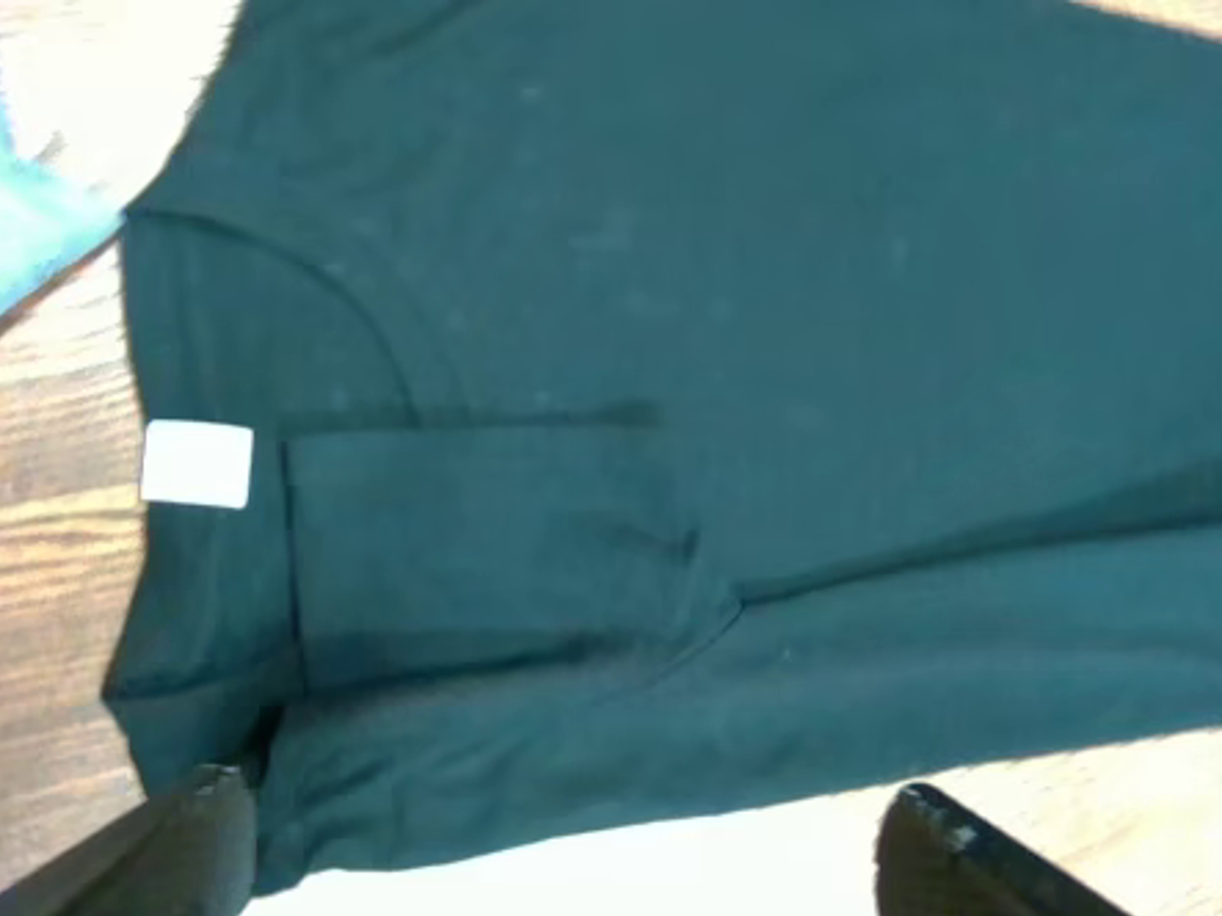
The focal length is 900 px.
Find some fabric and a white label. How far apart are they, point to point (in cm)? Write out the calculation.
Fabric: at (793, 343), depth ≈ 38.6 cm
White label: at (197, 453), depth ≈ 31.5 cm
Offset across the image ≈ 23.3 cm
Depth offset = 38.6 - 31.5 = 7.1 cm
Total distance = √(offset across the image² + depth offset²) = √(23.3² + 7.1²) = 24.4 cm
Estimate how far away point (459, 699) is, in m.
0.349
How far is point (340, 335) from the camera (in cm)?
32.9
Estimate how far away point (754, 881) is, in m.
0.393
